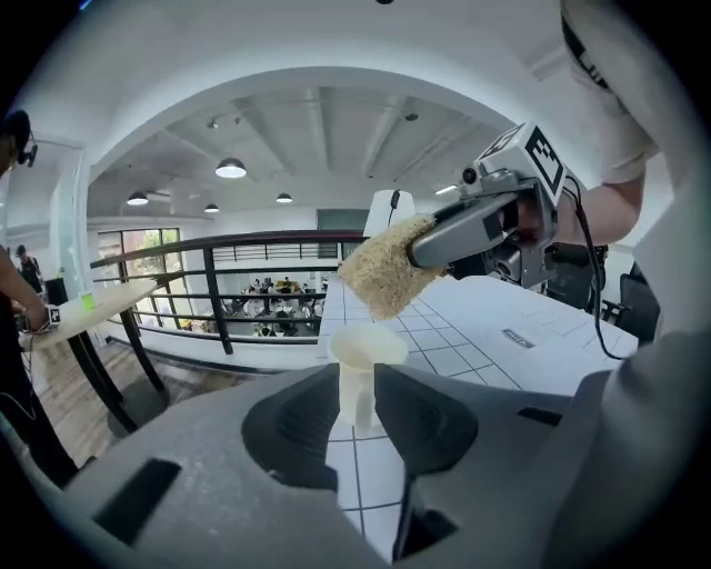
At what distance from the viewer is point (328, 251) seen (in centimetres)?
699.5

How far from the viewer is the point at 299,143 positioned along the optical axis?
3.762 m

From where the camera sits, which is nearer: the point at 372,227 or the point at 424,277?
the point at 424,277

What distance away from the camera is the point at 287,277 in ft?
26.678

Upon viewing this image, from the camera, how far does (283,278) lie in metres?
8.175

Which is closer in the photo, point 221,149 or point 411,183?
point 221,149

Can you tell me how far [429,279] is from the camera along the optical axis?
0.140 metres

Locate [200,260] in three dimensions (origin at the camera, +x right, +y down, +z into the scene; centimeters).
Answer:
(-685.5, -97.6, 580.1)

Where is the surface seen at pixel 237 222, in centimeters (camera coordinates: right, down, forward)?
(-481.1, -242.9, 575.4)

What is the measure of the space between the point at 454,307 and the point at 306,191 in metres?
6.863

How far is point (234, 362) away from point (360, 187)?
6.867m

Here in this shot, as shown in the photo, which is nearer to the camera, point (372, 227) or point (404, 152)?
point (372, 227)

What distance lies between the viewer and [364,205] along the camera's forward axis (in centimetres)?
648.1

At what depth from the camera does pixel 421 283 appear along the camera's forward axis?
0.447 feet

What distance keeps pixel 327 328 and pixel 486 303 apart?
0.542 meters

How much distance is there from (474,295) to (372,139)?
501.3cm

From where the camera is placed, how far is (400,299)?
12.9cm
